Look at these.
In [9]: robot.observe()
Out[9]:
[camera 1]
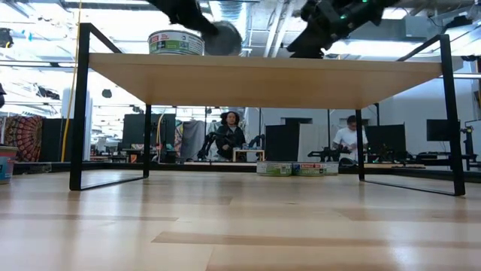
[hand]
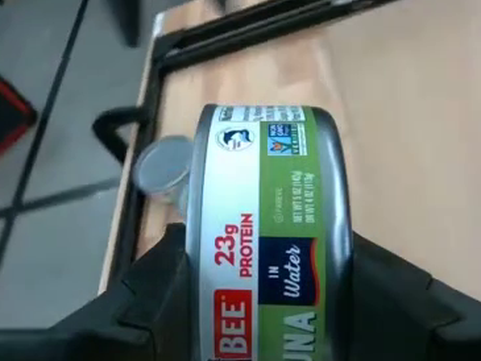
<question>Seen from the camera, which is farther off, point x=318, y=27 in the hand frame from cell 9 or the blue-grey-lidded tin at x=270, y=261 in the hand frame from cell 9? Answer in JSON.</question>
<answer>{"value": "point x=318, y=27 in the hand frame from cell 9"}</answer>
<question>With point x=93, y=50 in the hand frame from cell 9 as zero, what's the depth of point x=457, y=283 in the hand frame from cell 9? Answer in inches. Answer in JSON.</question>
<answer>{"value_in": -94.4}</answer>
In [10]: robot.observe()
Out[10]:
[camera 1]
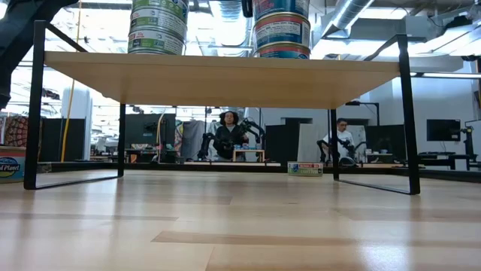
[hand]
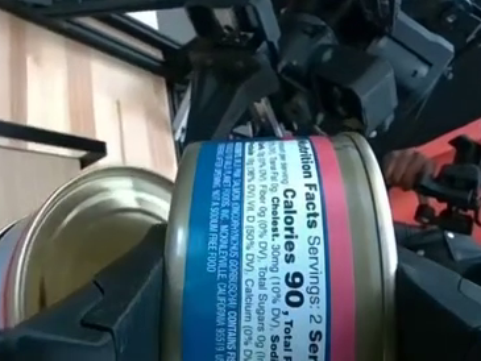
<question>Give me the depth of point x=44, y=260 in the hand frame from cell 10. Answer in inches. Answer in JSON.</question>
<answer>{"value_in": 4.8}</answer>
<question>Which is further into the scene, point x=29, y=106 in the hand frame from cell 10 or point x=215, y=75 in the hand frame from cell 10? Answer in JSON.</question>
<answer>{"value": "point x=29, y=106 in the hand frame from cell 10"}</answer>
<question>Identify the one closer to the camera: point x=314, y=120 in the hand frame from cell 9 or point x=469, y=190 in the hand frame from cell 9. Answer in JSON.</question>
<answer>{"value": "point x=314, y=120 in the hand frame from cell 9"}</answer>
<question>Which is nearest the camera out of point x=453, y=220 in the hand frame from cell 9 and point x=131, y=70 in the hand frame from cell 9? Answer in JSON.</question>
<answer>{"value": "point x=453, y=220 in the hand frame from cell 9"}</answer>
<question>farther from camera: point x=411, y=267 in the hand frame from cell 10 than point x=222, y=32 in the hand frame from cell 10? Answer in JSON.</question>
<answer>{"value": false}</answer>
